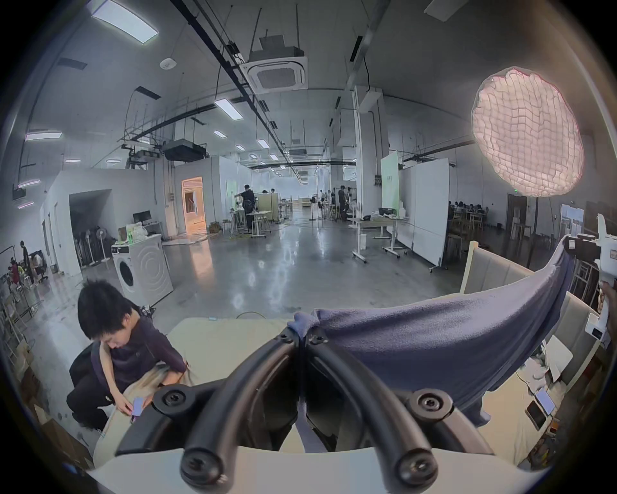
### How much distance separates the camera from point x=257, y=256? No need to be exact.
The depth is 3.7 m.

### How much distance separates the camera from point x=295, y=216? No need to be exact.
The depth is 6.8 m.

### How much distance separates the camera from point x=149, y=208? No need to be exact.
The depth is 5.1 m.

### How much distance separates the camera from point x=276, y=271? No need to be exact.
The depth is 2.9 m.

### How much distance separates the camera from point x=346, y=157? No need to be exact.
The depth is 6.6 m.

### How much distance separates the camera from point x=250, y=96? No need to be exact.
The depth is 3.3 m.

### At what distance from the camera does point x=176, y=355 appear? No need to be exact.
0.6 m or so.

